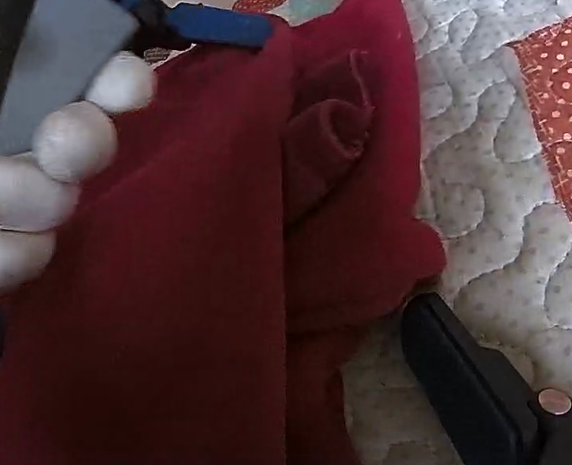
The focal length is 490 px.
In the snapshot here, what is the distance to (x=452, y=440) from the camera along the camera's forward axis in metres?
0.089

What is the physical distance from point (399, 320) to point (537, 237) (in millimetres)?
40

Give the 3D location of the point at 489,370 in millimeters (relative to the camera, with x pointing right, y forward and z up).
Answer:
(39, 84, -27)

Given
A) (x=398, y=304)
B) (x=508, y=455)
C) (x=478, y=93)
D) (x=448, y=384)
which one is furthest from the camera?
(x=478, y=93)

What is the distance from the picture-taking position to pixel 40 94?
0.108 metres

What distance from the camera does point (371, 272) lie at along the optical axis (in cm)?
11.9

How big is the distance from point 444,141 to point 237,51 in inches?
3.94

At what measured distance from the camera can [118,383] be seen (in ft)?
0.403

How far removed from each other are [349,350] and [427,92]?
91mm

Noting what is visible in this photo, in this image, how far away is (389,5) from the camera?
0.168m

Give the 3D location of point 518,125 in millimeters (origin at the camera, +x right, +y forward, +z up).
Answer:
(68, 128, 28)

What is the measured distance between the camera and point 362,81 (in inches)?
6.06

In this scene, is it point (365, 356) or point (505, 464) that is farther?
point (365, 356)

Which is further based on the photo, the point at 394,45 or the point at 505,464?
the point at 394,45

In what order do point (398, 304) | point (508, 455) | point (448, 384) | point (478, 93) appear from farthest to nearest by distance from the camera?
point (478, 93) > point (398, 304) > point (448, 384) > point (508, 455)

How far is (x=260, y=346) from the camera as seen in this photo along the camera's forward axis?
11.4 centimetres

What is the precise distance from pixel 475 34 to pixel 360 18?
0.150ft

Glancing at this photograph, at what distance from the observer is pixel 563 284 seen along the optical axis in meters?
0.099

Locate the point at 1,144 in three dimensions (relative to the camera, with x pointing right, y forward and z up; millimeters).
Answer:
(-70, 105, 20)

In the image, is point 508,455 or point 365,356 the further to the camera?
point 365,356

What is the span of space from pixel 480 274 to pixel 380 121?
0.056 meters

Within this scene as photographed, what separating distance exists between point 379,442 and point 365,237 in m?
0.052

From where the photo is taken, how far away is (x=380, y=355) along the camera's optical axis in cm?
12.0
